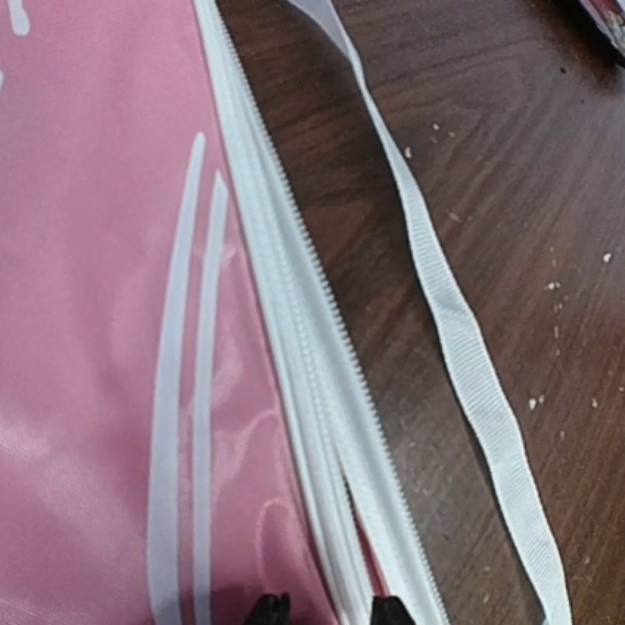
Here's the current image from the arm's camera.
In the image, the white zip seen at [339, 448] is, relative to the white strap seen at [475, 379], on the left.
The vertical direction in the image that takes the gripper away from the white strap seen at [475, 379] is down.
